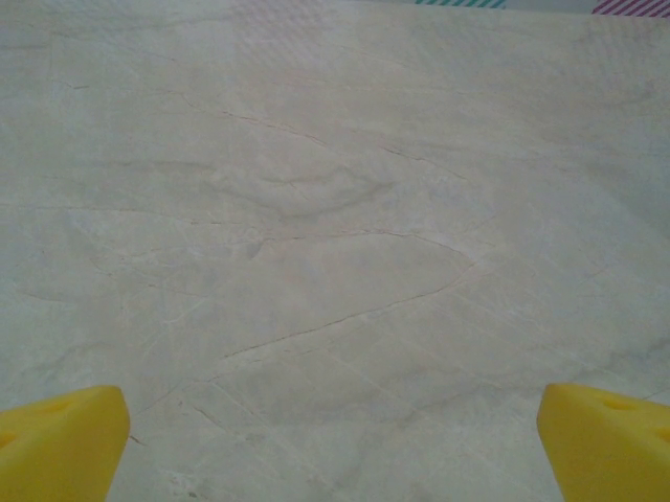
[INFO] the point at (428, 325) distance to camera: 17cm
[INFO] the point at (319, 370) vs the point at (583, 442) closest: The point at (583, 442)
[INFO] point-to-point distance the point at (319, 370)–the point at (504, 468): 7cm
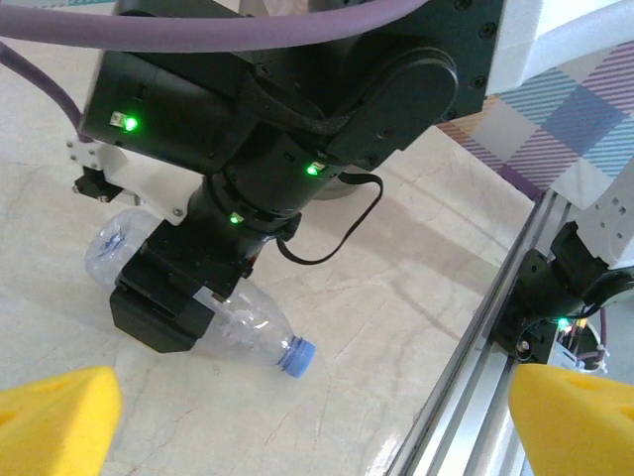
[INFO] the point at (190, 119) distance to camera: 16cm
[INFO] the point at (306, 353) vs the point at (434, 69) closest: The point at (434, 69)
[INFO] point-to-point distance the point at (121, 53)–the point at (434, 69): 11cm
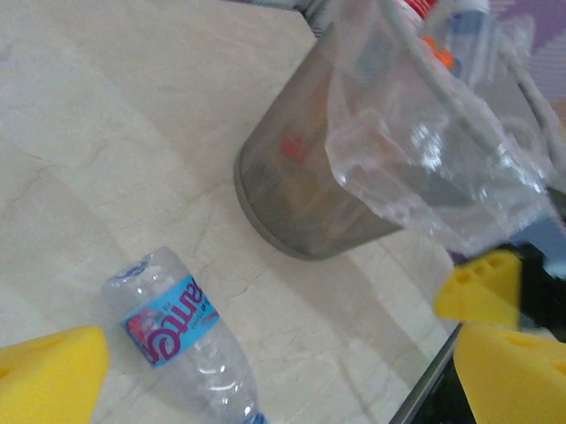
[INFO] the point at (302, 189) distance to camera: 37cm
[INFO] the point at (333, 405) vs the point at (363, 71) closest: The point at (363, 71)
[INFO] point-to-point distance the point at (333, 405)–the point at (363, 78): 36cm
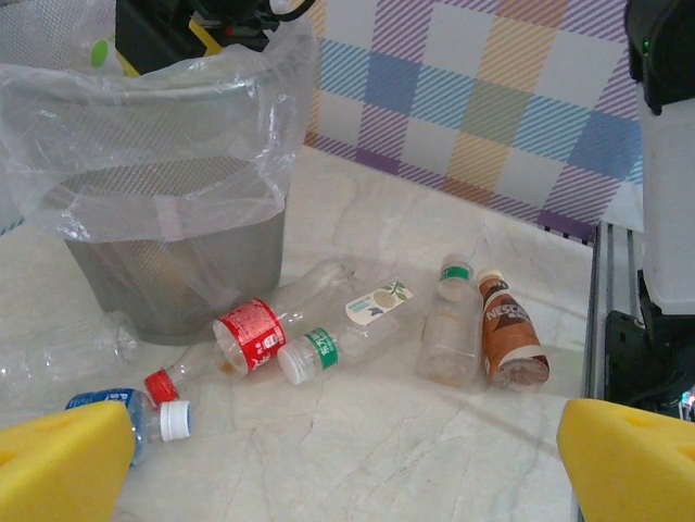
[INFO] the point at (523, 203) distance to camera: 74cm
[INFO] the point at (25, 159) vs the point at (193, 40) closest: The point at (25, 159)
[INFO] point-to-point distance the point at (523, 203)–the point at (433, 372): 44cm
